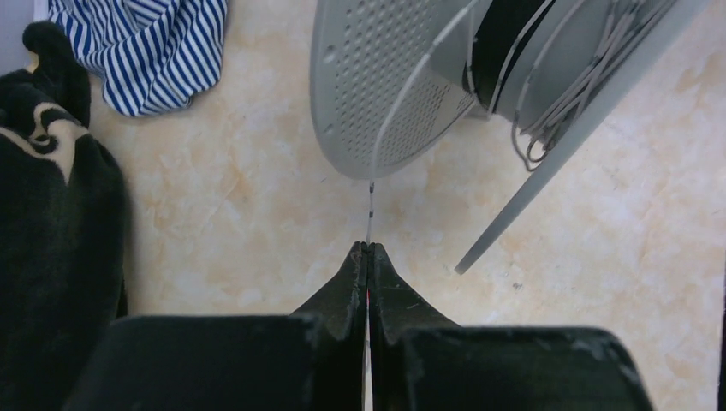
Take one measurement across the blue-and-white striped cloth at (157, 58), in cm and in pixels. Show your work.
Real span ~ 15.0 cm
Edge pixels: (77, 58), (221, 58)
Span in the image = 221 - 77 = 144 px
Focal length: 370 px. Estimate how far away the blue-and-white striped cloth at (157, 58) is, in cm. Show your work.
Distance from the camera = focal length * real span / span in the image = 370 * 15.0 / 144 = 38.5 cm
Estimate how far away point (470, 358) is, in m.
0.031
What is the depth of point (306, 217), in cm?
36.4
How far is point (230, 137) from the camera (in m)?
0.386
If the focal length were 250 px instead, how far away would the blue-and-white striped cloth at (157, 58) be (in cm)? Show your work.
Distance from the camera = focal length * real span / span in the image = 250 * 15.0 / 144 = 26.0 cm
